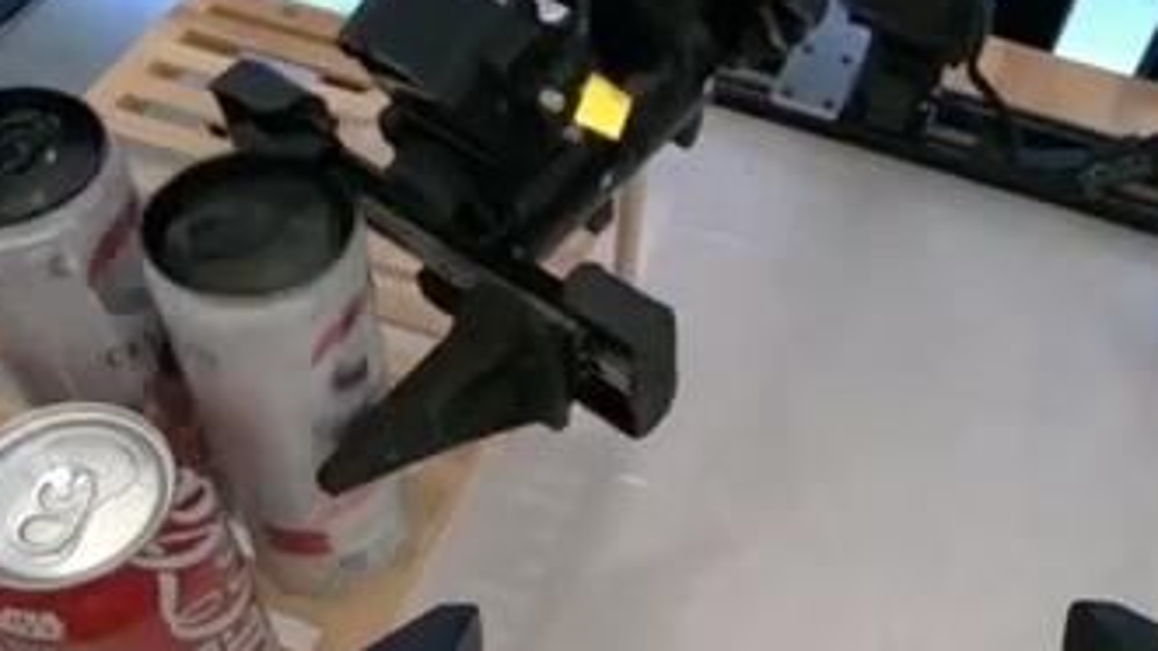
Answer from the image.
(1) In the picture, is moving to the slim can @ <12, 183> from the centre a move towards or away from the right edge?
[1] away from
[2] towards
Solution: 1
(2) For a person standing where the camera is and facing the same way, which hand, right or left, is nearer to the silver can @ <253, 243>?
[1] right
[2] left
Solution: 2
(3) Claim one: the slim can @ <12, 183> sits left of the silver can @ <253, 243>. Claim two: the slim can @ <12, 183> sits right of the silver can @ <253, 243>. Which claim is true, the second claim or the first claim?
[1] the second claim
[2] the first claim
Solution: 2
